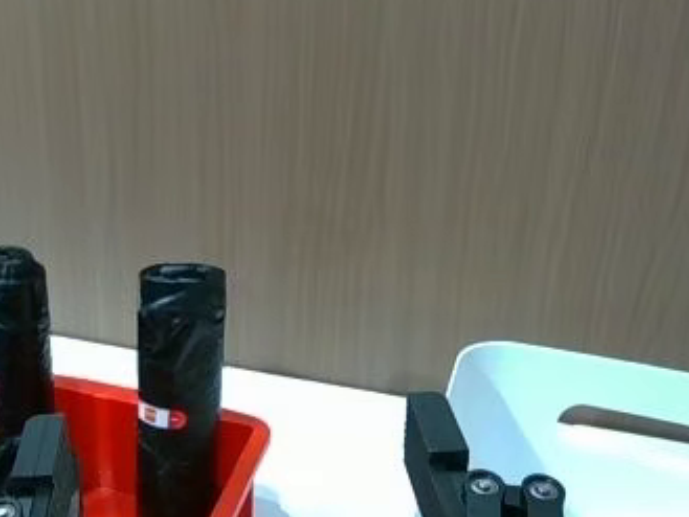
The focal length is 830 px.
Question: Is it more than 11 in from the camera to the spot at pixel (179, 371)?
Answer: Yep.

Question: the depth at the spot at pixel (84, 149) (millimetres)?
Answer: About 609 mm.

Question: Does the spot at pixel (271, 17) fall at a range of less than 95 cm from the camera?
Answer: Yep.

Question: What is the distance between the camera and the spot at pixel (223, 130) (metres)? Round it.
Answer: About 0.58 m.

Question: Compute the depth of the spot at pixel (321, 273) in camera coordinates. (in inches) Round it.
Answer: About 24 in.

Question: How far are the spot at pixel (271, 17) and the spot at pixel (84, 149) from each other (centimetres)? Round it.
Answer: About 18 cm.

